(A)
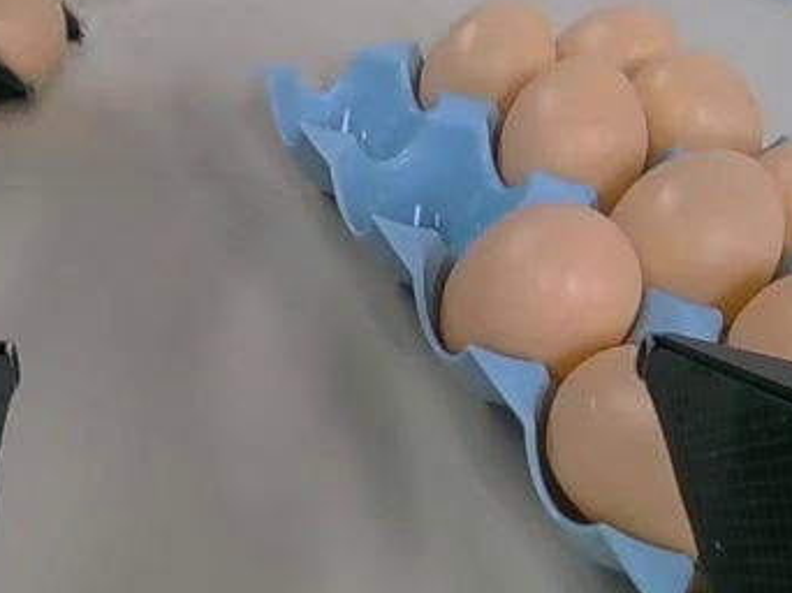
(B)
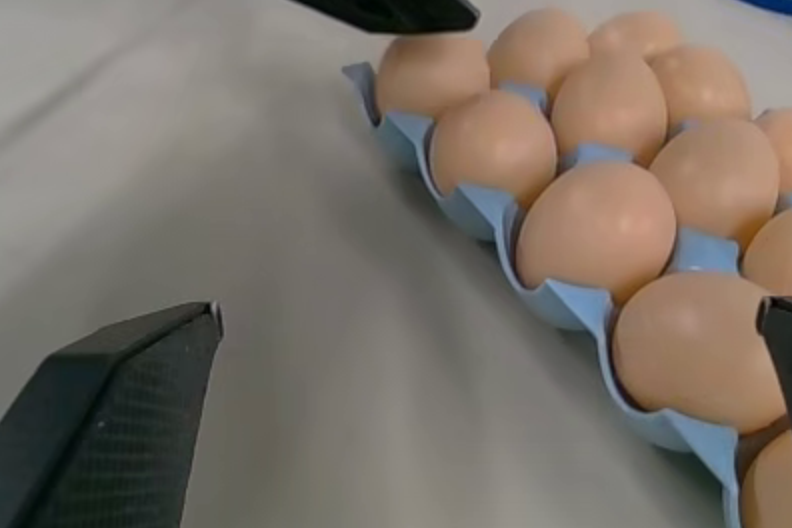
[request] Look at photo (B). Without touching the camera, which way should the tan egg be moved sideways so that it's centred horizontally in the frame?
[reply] left
